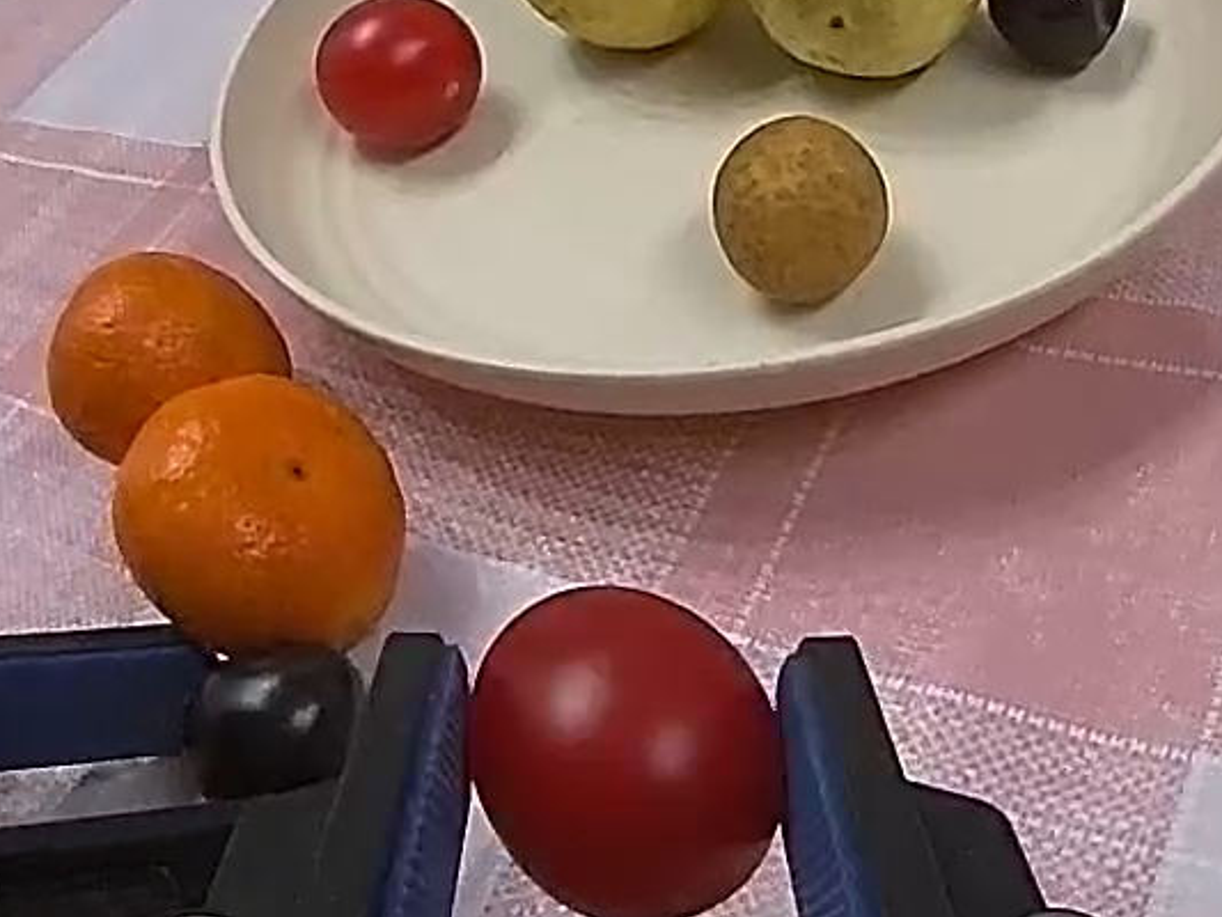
[request] With the plate seen at [530, 262] as the fixed target, is the red cherry tomato seen at [620, 739] moved down or up in the image?
[reply] up
[request] If someone dragged the red cherry tomato seen at [620, 739] to the plate seen at [530, 262], would that drag bring the object closer to the camera or farther from it?
[reply] farther
[request] Quick one: the red cherry tomato seen at [620, 739] wider than 1 cm? (Y/N)
[reply] Y.
